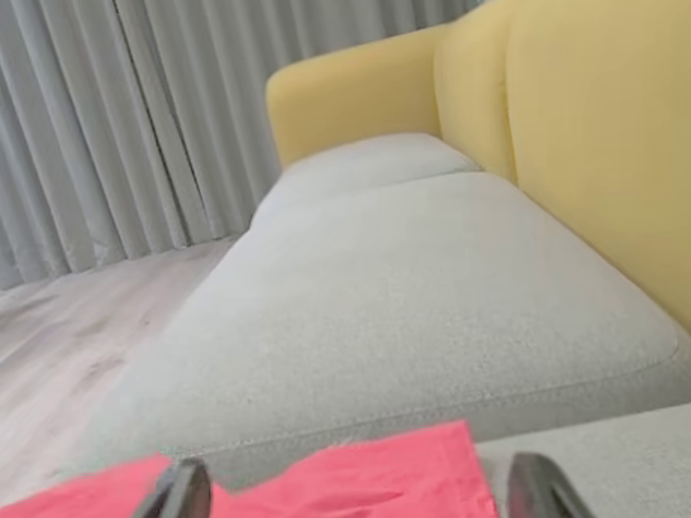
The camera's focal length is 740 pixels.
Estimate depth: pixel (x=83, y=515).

about 36 centimeters

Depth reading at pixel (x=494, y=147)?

about 169 centimeters

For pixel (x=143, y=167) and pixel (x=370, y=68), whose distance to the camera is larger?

pixel (x=143, y=167)

